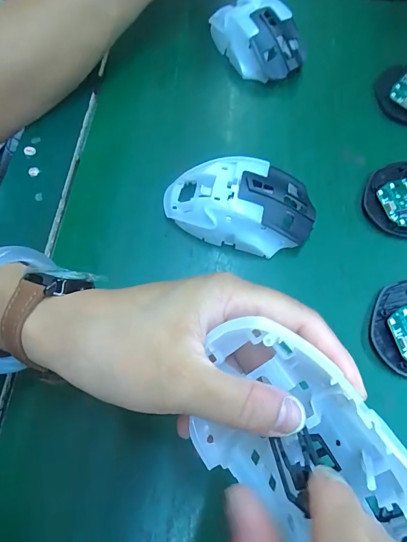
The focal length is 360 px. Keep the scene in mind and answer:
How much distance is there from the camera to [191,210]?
0.909 feet

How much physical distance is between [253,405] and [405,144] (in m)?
0.304

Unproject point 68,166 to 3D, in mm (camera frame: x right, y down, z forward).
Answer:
(-115, -89, 314)

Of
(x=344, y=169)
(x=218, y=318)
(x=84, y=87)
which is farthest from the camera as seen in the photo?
(x=84, y=87)

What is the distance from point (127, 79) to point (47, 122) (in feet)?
0.296

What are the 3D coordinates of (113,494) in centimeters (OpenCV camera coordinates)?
(-5.9, 14.6, 23.0)

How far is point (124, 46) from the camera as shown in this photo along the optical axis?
34.7 centimetres

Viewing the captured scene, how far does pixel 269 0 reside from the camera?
0.355 m

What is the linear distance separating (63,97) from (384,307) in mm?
330

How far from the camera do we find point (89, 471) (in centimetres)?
23.5

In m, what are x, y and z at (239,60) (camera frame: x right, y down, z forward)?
(0.035, -0.205, 0.358)

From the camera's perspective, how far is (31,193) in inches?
11.82

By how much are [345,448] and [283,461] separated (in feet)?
0.119

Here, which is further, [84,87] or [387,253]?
[84,87]

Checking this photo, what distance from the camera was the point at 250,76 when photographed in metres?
0.358

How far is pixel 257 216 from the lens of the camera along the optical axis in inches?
10.34

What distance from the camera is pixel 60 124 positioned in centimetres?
33.1

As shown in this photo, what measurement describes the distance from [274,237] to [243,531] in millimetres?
196

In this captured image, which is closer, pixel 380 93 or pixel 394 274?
pixel 394 274

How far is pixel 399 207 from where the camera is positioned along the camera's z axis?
0.296 m

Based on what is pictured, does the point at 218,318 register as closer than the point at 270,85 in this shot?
Yes

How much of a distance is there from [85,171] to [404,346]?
30.2 cm

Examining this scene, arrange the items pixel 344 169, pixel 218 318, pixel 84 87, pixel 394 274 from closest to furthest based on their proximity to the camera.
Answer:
pixel 218 318
pixel 394 274
pixel 344 169
pixel 84 87
